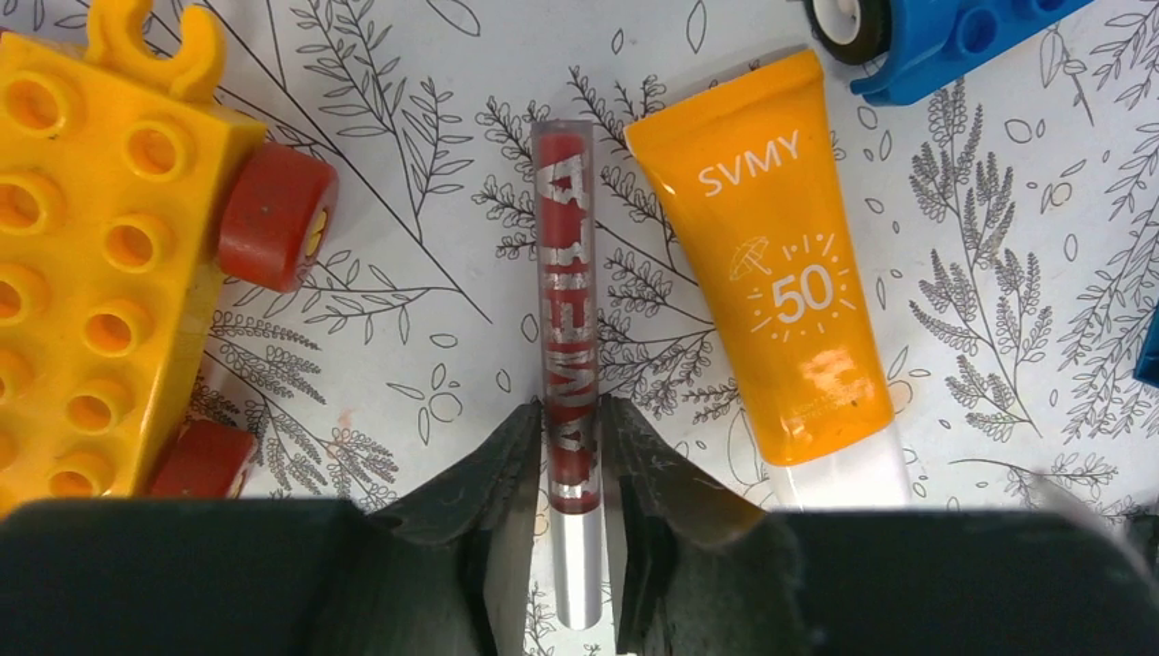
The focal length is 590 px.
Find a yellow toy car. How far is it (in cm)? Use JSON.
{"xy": [96, 261], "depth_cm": 9.7}
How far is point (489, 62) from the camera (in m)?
0.122
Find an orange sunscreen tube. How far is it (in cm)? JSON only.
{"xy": [772, 287], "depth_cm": 13.0}
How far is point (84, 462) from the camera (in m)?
0.105
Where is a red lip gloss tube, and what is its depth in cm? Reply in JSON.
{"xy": [563, 274], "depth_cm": 12.5}
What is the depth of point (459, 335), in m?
0.141
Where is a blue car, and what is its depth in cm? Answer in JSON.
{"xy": [945, 33], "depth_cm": 11.0}
